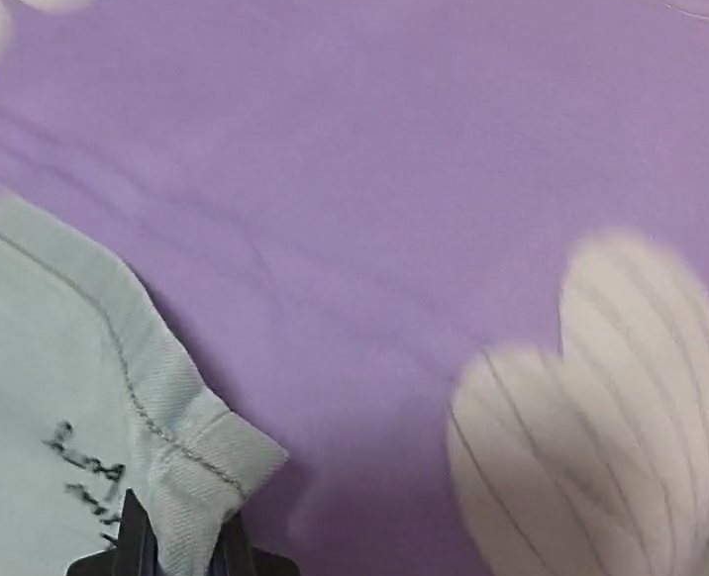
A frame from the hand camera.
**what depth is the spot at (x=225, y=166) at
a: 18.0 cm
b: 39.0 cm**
a

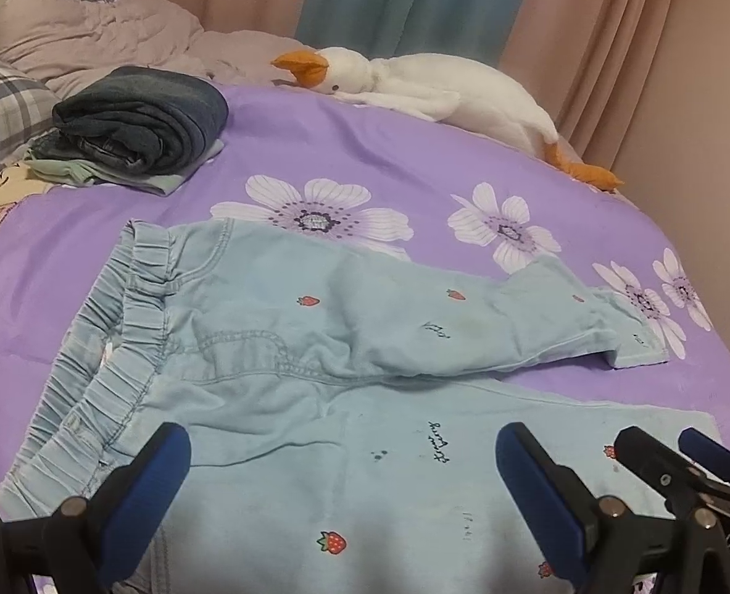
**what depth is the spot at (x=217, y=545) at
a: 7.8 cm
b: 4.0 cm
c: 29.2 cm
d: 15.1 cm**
d

